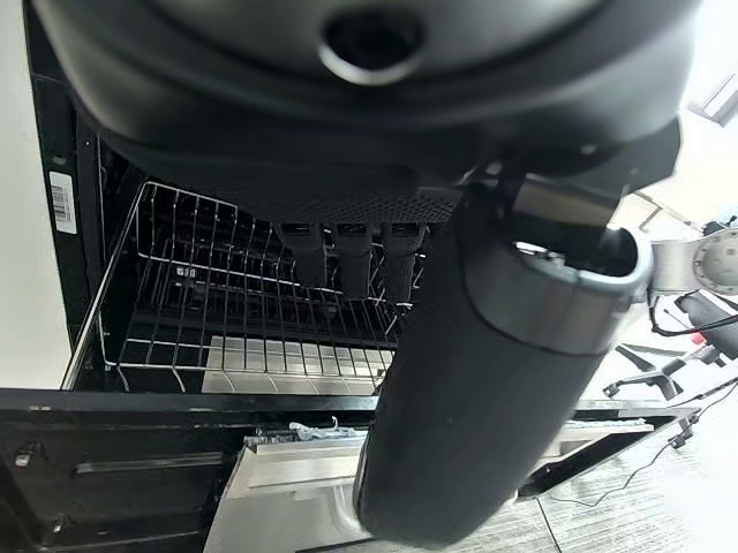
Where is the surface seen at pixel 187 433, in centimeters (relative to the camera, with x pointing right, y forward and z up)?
(-10.7, 18.9, -7.8)

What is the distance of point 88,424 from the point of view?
165mm

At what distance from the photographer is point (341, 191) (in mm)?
67

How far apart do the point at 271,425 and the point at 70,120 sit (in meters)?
0.289

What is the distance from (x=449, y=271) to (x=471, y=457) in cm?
4.1

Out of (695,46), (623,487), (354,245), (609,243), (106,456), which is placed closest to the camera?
(695,46)

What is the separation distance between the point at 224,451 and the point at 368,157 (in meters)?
0.213

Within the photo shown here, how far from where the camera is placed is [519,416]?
69 mm

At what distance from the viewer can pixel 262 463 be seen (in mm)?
206

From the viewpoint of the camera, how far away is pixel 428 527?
90 millimetres

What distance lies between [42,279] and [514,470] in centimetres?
47.3

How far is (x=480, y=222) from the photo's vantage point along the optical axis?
0.061 m

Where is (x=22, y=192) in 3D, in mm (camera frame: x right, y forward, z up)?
(-312, 295, 83)

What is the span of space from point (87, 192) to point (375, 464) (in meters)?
0.371

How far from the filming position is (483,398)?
68mm

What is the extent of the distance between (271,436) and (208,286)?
1.093 feet

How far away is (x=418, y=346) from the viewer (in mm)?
74

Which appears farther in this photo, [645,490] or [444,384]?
[645,490]

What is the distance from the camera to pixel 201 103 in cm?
4.8

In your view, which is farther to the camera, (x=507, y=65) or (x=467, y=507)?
(x=467, y=507)

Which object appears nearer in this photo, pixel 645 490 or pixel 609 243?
pixel 609 243

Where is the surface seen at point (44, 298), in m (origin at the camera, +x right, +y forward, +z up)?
(-0.363, 0.369, -0.010)

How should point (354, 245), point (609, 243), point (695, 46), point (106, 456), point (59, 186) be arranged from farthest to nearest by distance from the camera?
point (59, 186) > point (106, 456) > point (354, 245) > point (609, 243) > point (695, 46)
